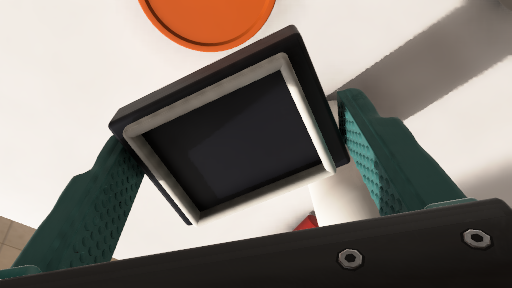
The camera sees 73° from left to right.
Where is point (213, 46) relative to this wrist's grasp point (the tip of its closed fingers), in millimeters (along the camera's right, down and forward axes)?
(-25, -70, 117)

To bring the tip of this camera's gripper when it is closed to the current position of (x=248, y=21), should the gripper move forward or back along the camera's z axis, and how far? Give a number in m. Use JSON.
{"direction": "forward", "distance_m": 0.110}

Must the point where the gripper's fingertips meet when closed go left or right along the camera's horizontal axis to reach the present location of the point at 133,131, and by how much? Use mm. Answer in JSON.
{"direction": "left", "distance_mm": 36}

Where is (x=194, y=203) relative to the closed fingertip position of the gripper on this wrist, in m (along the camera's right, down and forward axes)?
(-0.019, 0.032, 0.000)

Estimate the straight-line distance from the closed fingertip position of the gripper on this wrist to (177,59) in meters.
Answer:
0.188

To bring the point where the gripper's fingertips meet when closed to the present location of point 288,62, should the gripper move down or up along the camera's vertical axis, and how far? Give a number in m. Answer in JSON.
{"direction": "up", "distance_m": 0.021}

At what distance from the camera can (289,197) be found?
40.5cm

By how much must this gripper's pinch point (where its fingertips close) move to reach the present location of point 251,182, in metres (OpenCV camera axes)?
(0.006, 0.022, -0.005)

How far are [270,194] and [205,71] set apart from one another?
0.056 m

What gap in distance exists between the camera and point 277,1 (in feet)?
0.957

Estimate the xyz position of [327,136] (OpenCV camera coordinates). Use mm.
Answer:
(28, -3, 137)

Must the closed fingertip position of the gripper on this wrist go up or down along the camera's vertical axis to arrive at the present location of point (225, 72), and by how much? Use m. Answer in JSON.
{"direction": "up", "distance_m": 0.019}

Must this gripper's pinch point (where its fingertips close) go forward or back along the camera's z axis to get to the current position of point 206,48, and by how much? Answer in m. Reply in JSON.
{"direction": "forward", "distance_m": 0.118}

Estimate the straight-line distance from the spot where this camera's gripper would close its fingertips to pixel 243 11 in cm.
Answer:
14.1

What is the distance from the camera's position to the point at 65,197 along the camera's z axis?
0.114 metres

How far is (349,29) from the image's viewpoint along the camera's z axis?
30.6 centimetres

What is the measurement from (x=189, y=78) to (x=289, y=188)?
0.193 ft

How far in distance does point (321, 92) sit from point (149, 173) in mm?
77

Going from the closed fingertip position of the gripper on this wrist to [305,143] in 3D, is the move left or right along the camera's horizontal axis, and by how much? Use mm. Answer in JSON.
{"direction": "right", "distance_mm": 28}

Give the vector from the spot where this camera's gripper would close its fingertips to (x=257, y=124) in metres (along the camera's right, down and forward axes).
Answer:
(0.009, -0.002, -0.019)
